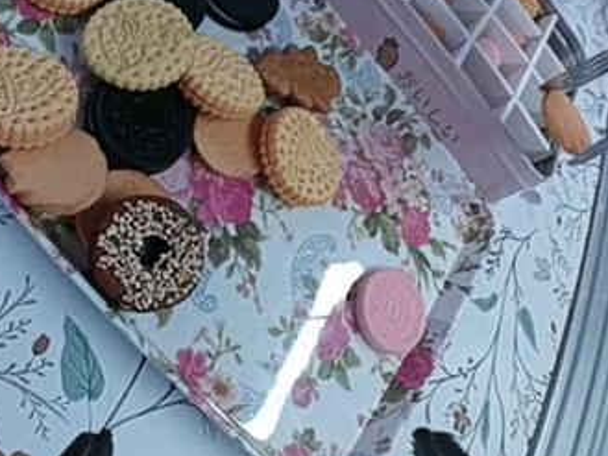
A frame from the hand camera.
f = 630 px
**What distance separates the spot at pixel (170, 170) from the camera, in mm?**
Roughly 265 mm from the viewpoint.

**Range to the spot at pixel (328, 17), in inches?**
Its depth is about 13.4 in.

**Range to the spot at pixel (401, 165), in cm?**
Estimated at 35.9 cm.

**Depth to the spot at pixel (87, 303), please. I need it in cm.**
The spot at pixel (87, 303) sits about 23.3 cm away.

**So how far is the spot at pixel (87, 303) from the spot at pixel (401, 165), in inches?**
Straight line: 7.8 in.

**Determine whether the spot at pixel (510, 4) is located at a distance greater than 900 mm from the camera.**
No

